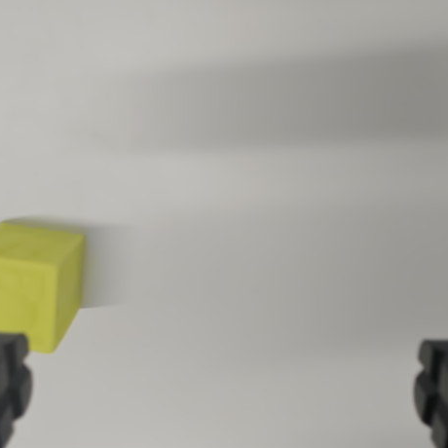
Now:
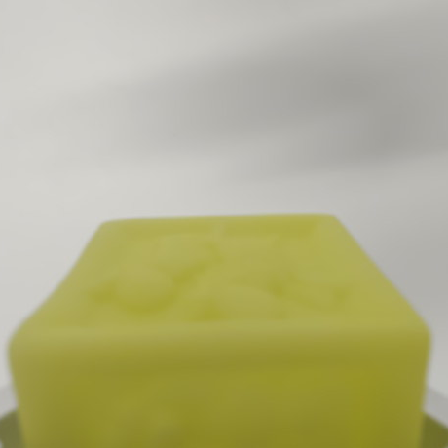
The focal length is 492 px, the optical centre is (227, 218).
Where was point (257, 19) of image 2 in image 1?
[72, 145]
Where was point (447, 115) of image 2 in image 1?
[242, 256]
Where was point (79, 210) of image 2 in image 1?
out of view
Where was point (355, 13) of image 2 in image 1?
[164, 155]
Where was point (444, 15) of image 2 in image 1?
[243, 170]
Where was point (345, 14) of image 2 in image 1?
[154, 154]
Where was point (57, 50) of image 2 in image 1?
out of view
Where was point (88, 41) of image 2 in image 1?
out of view
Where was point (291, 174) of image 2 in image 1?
[97, 286]
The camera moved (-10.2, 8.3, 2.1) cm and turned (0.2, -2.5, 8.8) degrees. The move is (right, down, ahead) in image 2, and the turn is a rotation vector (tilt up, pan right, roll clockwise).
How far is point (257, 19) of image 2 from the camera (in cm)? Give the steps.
In image 1: (72, 145)
Lens distortion: small
Corrected for the turn = (72, 145) rotated by (-0.2, 2.5, -8.8) degrees = (86, 170)
Disparity in x = 86 - 257 = -171 px
Pixels from centre = 86 - 227 = -141 px
Depth = (focal length * move right - pixels from centre * move ahead) / disparity = (492 * (-10.2) - (-141) * 2.1) / (-171) = (-5018.4 - (-296.1)) / (-171) = -4722.3 / (-171) = 27.6 cm
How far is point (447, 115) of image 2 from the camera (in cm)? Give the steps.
In image 1: (242, 256)
Lens distortion: small
Corrected for the turn = (242, 256) rotated by (-0.2, 2.5, -8.8) degrees = (269, 253)
Disparity in x = 269 - 447 = -178 px
Pixels from centre = 269 - 227 = 42 px
Depth = (focal length * move right - pixels from centre * move ahead) / disparity = (492 * (-10.2) - 42 * 2.1) / (-178) = (-5018.4 - 88.2) / (-178) = -5106.6 / (-178) = 28.7 cm
